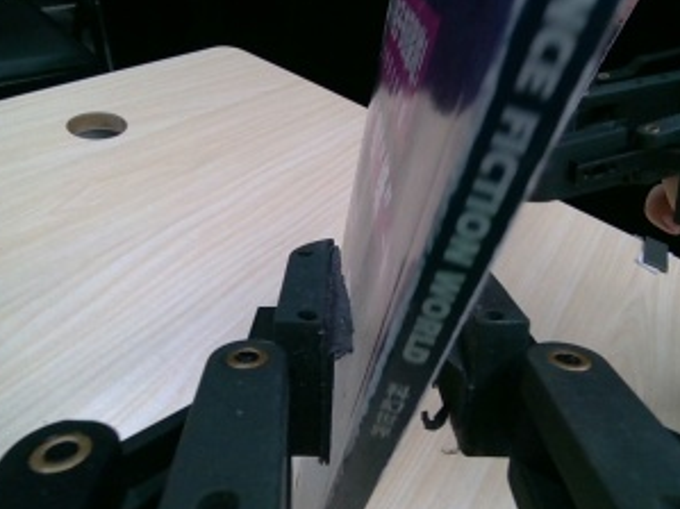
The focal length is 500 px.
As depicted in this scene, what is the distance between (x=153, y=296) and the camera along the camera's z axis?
30.7 cm

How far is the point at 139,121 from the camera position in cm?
45.6

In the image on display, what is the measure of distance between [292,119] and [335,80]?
107.7 centimetres

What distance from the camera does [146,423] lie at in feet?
0.805

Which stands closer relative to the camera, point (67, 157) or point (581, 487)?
point (581, 487)

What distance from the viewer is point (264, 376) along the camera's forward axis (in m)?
0.067

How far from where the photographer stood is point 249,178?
1.375 feet

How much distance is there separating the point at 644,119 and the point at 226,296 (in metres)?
0.247

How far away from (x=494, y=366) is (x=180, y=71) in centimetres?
56.0

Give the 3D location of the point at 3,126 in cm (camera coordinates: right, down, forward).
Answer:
(-28.4, -10.9, 41.4)

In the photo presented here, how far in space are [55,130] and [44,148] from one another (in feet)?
0.096

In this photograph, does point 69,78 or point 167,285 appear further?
point 69,78

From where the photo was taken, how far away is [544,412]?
0.062 metres

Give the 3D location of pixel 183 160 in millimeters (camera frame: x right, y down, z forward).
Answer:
(-134, -81, 423)

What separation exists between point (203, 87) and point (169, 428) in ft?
1.712

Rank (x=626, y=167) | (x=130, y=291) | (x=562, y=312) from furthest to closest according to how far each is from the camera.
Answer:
(x=562, y=312), (x=130, y=291), (x=626, y=167)

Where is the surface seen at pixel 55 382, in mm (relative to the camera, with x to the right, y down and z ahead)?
(-147, 66, 252)

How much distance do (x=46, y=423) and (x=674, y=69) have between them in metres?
0.339

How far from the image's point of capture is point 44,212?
1.132 ft

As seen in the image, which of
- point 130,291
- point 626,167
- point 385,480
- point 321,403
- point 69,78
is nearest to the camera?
point 321,403

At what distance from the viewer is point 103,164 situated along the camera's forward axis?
39.7 centimetres

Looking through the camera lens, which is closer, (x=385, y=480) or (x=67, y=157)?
(x=385, y=480)

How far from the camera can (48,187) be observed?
1.198 feet
